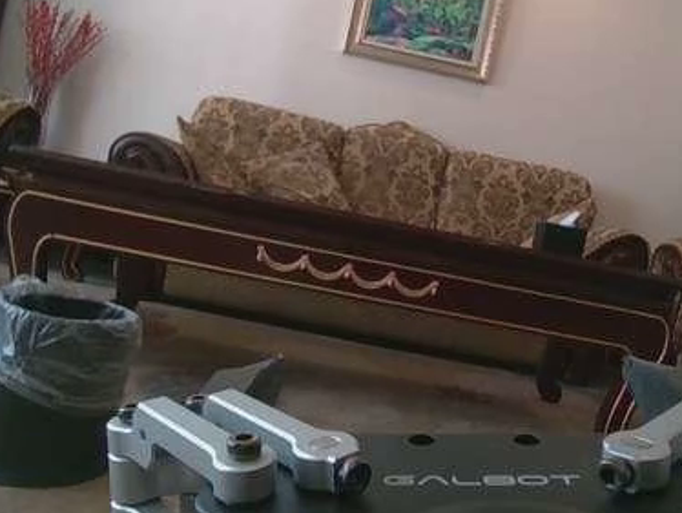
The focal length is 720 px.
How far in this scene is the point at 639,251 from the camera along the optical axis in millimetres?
2825

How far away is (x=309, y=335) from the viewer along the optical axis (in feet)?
9.654

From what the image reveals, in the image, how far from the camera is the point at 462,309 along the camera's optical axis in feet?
5.827

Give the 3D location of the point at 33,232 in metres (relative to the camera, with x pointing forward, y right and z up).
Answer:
(1.826, -0.741, 0.062)

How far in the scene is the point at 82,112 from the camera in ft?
12.863

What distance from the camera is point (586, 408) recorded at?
2447mm

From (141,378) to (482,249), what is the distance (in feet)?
2.976

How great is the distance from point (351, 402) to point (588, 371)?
136.2cm

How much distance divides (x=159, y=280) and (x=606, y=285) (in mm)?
1839

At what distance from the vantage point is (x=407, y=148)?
3.567m

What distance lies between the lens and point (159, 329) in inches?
98.40

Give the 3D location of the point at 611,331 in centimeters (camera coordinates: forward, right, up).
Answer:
(176.4, 68.6, -19.0)

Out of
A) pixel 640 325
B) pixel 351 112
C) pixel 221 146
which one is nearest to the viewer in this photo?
pixel 640 325

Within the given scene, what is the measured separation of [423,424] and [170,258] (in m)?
0.777

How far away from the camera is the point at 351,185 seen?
11.587ft

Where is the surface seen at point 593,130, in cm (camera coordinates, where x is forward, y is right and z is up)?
(377.5, 138.7, 69.1)

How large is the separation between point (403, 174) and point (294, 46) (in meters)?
0.964

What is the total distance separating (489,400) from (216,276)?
116.3 cm

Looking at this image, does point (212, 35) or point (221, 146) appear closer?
point (221, 146)

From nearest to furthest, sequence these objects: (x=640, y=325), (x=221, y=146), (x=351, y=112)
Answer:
(x=640, y=325) < (x=221, y=146) < (x=351, y=112)

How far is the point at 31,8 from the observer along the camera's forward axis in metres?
3.651

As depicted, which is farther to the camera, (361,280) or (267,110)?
(267,110)
